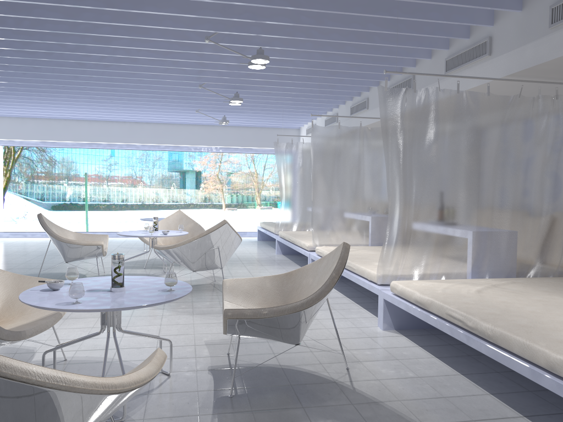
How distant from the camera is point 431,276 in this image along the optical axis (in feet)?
12.5

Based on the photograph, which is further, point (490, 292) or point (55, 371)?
point (490, 292)

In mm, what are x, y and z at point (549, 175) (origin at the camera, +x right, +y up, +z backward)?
(2199, 295, -4000)

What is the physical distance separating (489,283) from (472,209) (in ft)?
2.14

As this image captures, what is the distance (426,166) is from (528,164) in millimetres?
881

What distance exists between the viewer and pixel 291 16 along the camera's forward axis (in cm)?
408

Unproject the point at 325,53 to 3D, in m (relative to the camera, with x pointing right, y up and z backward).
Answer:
(0.47, 1.69, -5.23)

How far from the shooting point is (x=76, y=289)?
216cm

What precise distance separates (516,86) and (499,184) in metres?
0.98

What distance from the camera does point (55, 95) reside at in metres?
7.64

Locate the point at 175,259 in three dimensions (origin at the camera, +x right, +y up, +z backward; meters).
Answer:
(-1.09, -0.50, -4.99)

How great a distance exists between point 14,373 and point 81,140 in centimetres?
972

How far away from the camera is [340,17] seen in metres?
4.16

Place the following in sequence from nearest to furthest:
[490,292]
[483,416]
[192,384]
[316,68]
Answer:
[483,416] < [192,384] < [490,292] < [316,68]

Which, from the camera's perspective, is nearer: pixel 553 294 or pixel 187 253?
pixel 553 294

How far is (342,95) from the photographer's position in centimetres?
709

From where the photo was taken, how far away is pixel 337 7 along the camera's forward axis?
12.5 ft

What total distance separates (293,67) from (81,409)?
477 cm

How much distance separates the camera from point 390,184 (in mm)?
3801

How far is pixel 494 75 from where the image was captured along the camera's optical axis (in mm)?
4047

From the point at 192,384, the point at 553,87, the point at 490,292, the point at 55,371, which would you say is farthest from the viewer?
the point at 553,87

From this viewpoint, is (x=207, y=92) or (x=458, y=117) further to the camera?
(x=207, y=92)

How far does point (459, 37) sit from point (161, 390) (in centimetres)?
383
